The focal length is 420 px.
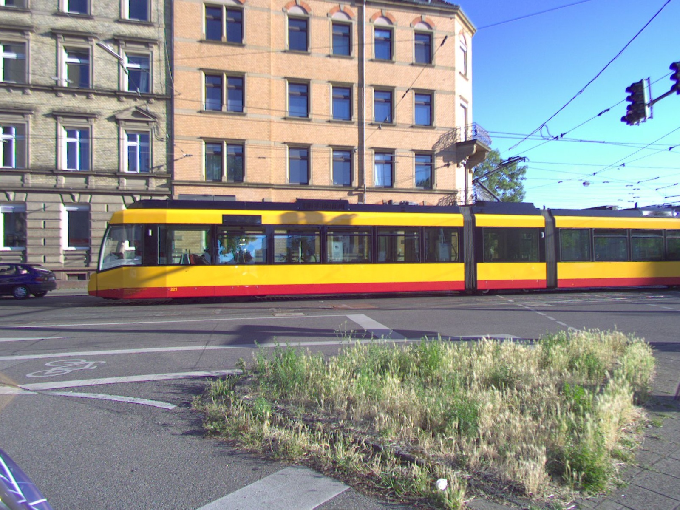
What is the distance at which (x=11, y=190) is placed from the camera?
19.1m

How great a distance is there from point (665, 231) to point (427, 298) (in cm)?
1407

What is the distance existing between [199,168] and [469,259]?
13.6 metres

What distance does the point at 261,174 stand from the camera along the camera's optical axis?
849 inches

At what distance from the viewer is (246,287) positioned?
44.7ft

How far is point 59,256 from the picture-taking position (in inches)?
771

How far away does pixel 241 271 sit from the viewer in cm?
1358

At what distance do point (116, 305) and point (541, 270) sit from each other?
49.1 feet

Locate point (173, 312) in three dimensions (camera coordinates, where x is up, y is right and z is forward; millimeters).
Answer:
(-1500, -4496, 11450)

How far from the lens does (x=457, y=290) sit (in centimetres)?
1529

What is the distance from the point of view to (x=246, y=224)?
13683 mm

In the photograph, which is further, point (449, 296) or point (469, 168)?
point (469, 168)

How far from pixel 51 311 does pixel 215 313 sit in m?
4.78

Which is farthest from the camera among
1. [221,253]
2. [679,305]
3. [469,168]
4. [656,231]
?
[469,168]

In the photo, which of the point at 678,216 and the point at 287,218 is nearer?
the point at 287,218

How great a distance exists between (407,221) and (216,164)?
11425 mm

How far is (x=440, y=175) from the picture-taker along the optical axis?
23.8 m

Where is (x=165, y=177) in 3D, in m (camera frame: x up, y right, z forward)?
(3.69, -8.47, 20.60)

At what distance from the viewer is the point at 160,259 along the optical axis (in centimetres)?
1324

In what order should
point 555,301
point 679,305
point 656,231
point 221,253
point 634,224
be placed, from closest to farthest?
1. point 679,305
2. point 555,301
3. point 221,253
4. point 634,224
5. point 656,231

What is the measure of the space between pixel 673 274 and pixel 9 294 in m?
26.0

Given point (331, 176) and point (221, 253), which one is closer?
point (221, 253)

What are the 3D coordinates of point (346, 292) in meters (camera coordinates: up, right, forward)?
(-1.23, 0.23, 14.37)
